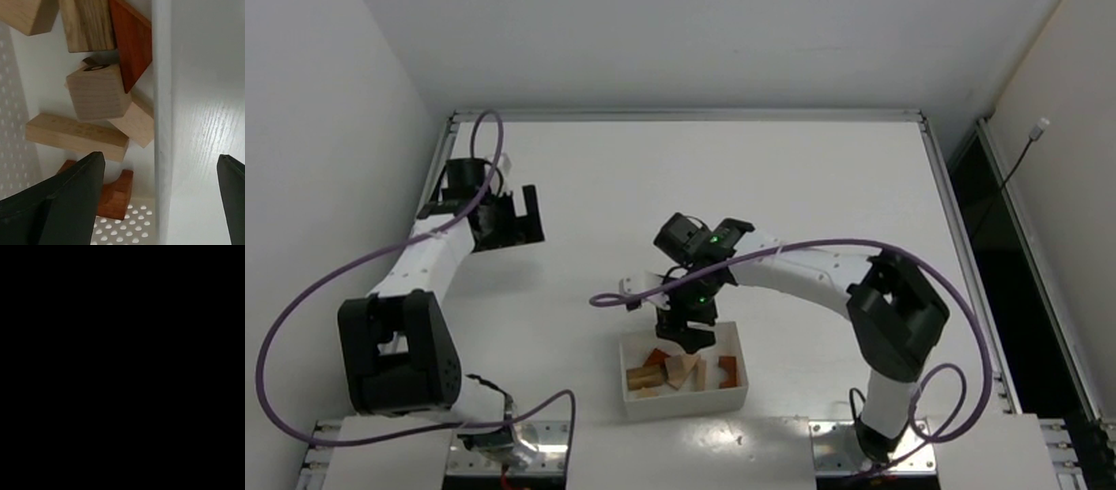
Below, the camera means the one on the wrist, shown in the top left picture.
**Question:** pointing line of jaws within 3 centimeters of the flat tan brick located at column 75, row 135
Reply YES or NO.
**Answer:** NO

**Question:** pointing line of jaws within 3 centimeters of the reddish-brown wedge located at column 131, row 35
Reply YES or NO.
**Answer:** NO

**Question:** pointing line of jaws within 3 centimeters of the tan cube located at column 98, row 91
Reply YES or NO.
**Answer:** NO

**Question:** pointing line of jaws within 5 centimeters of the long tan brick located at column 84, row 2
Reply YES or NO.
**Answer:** NO

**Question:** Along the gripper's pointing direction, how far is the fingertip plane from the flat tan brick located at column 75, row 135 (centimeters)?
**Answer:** approx. 4.1 centimeters

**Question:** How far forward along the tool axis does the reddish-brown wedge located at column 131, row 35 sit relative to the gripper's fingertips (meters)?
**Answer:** approx. 0.062 meters

